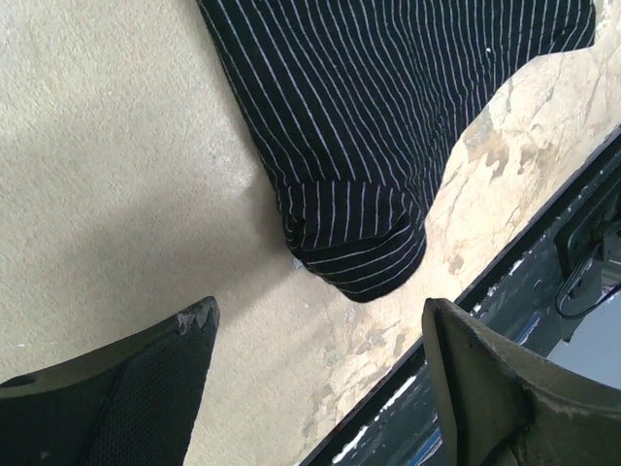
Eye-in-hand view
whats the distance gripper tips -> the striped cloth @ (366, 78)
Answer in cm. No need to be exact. The Euclidean distance from the gripper fingertips to the striped cloth @ (366, 78) is 9 cm.
